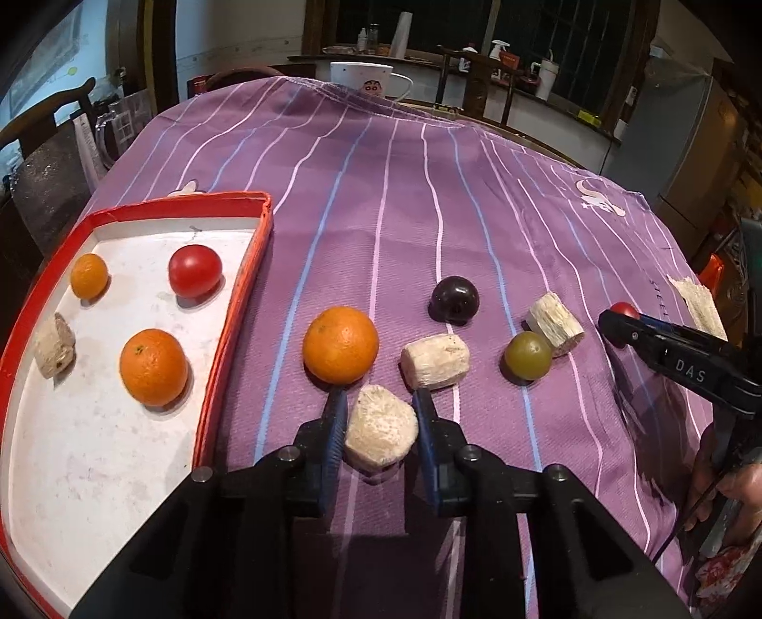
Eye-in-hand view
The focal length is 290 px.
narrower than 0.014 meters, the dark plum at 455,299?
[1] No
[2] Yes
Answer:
[1]
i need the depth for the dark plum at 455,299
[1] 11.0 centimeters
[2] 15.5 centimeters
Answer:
[2]
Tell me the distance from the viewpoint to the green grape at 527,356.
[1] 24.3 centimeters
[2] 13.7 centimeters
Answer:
[2]
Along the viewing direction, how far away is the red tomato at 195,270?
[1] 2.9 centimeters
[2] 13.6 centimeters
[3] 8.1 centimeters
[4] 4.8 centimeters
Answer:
[2]
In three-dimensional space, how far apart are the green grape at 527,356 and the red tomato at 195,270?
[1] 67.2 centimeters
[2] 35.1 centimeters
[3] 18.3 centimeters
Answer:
[3]
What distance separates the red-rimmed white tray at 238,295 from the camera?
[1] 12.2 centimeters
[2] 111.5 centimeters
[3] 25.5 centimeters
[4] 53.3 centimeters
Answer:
[1]
